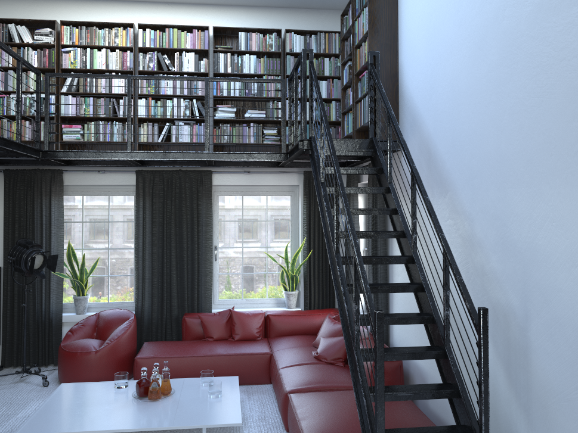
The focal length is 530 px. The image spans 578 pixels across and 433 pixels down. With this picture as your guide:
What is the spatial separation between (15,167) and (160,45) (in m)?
2.32

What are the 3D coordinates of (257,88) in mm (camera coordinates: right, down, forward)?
(-386, -1596, 6523)

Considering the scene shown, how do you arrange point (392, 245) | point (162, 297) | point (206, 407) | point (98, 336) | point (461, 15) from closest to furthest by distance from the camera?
point (461, 15) → point (206, 407) → point (392, 245) → point (98, 336) → point (162, 297)

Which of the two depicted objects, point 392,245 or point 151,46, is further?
point 151,46

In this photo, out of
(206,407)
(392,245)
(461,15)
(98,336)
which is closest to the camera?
(461,15)

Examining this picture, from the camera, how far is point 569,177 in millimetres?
2509

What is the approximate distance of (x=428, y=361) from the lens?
14.1 feet

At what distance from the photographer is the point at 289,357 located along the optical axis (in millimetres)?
5444

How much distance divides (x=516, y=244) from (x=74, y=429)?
3383 millimetres

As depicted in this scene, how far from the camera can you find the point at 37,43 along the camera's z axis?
20.3ft

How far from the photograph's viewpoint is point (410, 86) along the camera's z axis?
15.2 ft

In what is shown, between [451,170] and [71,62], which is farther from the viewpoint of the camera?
[71,62]

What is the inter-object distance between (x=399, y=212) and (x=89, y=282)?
4.36 meters

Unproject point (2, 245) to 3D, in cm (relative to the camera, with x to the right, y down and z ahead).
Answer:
(-348, 35, 643)

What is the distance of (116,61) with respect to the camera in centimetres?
631

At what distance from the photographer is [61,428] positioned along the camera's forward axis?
159 inches

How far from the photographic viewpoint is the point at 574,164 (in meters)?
2.47

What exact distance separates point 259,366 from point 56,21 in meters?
4.67

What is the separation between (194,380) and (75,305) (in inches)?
88.0

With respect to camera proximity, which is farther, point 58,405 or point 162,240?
point 162,240

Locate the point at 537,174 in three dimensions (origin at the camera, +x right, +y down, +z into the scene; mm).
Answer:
(1304, -219, 2762)

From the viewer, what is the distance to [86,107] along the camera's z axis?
6271 mm

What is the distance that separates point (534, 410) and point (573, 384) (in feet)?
1.31
